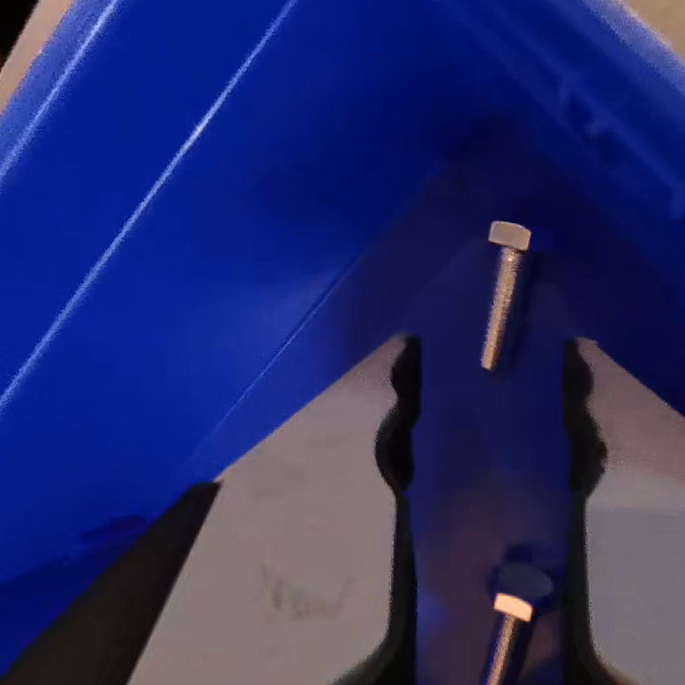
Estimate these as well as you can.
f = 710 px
Input: Quick one: depth of the surface at (381, 515), in mm?
Output: 88 millimetres
Input: Work out how much farther the surface at (534, 645) lies from the camera than the surface at (243, 83) does. Answer in mm.
Output: 56 millimetres
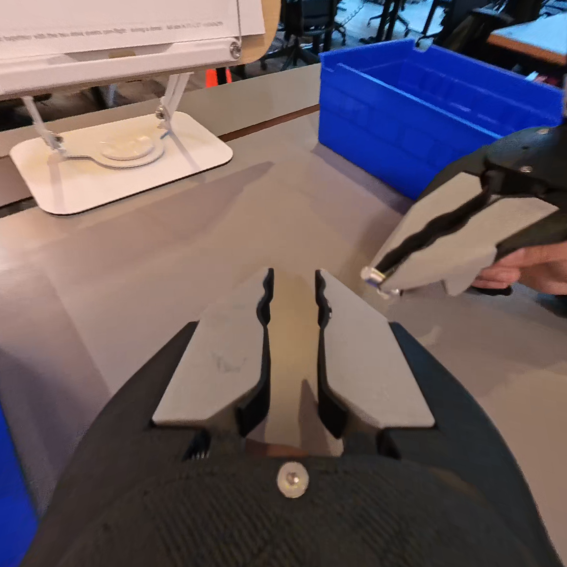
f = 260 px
Input: Quick one: depth of the surface at (523, 103), in mm?
Output: 354 millimetres
Input: Work out how much farther the surface at (160, 278) lies from the camera than the surface at (202, 325) does. Answer in mm.
Output: 153 millimetres
